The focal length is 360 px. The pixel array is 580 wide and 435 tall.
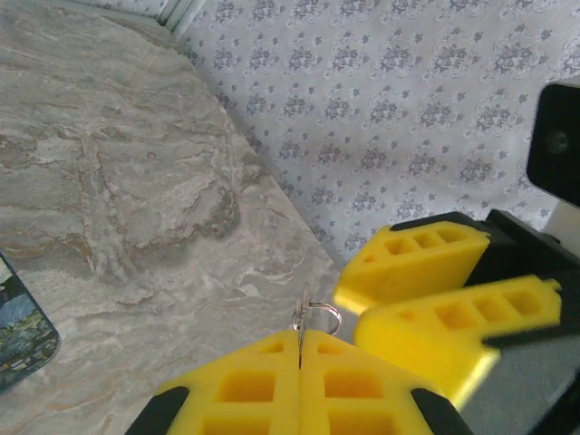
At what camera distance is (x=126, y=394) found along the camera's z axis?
32.7 cm

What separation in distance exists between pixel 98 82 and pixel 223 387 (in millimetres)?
550

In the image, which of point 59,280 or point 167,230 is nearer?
point 59,280

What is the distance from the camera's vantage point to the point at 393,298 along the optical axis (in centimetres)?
14.2

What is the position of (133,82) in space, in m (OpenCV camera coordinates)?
(-0.250, -0.212, 0.550)

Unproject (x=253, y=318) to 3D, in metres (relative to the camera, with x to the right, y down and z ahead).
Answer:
(-0.056, 0.136, 0.480)

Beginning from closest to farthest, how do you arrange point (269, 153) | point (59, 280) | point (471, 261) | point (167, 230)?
point (471, 261) → point (59, 280) → point (167, 230) → point (269, 153)

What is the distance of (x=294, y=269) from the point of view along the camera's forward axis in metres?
0.597

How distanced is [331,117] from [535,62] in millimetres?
326

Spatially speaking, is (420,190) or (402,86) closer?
(402,86)

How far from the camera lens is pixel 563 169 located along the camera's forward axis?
133mm

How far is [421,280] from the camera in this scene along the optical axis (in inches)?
5.53

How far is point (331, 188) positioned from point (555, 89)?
588 mm

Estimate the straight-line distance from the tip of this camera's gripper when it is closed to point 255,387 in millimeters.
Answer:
22

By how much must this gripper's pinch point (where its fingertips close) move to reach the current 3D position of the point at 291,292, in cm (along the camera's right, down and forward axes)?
(-0.6, 8.2, 47.0)

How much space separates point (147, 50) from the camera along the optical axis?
61.6cm

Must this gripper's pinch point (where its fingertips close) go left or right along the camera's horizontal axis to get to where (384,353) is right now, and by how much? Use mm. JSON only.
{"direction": "right", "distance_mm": 27}

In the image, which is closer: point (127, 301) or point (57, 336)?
point (57, 336)

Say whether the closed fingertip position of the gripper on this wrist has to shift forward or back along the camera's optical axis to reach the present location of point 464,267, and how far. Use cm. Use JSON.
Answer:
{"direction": "forward", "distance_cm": 5.0}

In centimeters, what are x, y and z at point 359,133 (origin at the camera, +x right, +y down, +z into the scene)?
(12.0, -15.6, 65.9)

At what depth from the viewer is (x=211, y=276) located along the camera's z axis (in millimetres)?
466

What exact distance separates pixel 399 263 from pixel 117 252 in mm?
349

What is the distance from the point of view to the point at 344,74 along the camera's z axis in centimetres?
63.7

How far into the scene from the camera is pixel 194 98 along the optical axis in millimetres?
643

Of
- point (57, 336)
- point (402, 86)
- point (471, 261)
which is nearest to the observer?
point (471, 261)

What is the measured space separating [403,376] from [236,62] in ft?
2.469

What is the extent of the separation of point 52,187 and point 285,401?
41.2cm
